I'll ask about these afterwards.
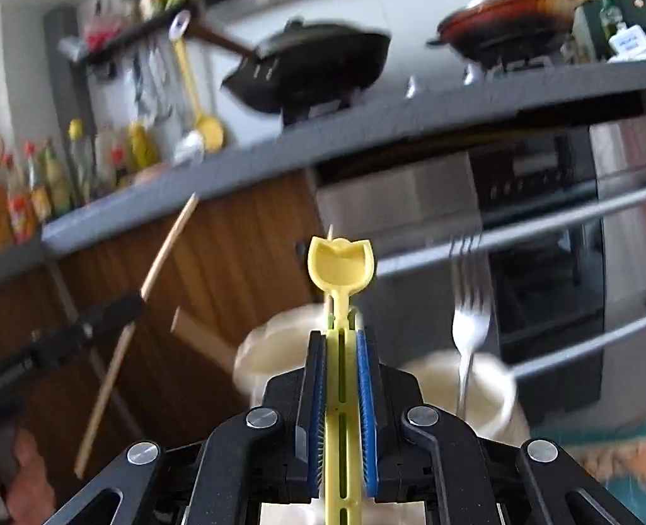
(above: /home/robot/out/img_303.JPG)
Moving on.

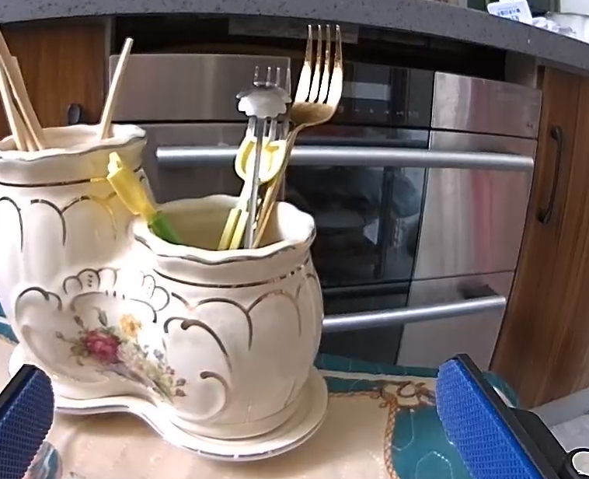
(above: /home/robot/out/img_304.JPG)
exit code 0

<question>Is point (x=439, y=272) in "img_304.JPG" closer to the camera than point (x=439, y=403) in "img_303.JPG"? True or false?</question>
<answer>false</answer>
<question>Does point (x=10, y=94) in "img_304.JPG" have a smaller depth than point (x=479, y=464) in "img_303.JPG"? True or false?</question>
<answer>false</answer>
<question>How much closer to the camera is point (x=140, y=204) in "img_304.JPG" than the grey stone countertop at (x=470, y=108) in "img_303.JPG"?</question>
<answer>21.1 cm</answer>
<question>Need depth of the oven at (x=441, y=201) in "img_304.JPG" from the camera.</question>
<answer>62.4 cm</answer>
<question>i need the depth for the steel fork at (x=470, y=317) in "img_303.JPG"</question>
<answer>20.8 cm</answer>
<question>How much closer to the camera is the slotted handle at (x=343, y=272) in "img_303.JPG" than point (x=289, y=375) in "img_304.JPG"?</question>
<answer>5.9 cm</answer>
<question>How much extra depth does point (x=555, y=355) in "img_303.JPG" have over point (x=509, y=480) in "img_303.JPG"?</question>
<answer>42.0 cm</answer>
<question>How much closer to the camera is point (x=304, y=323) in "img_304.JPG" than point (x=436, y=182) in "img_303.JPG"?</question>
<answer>26.1 cm</answer>
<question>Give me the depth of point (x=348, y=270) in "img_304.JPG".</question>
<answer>61.9 cm</answer>
